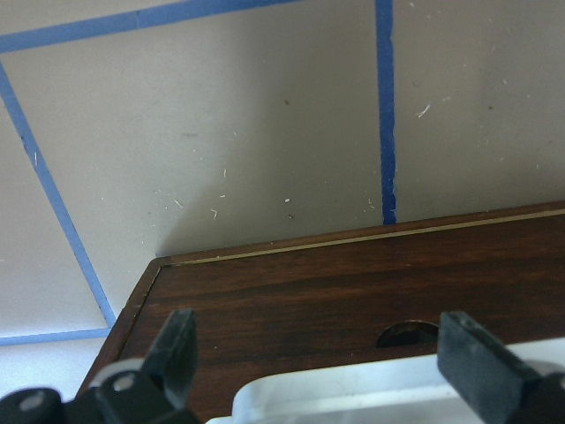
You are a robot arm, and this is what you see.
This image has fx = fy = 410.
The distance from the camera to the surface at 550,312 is 21.7 centimeters.
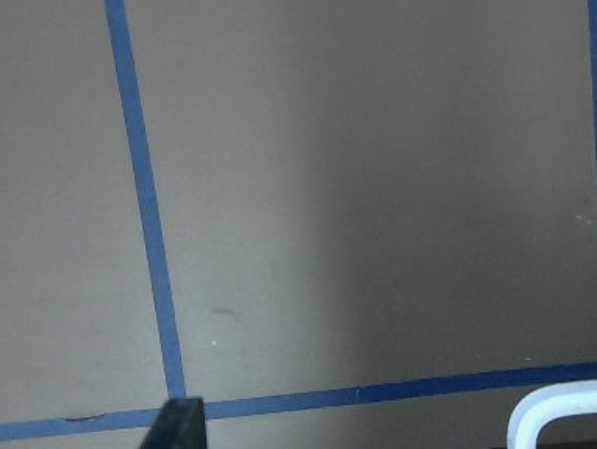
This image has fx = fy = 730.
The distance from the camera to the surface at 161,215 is 39.4 centimeters.
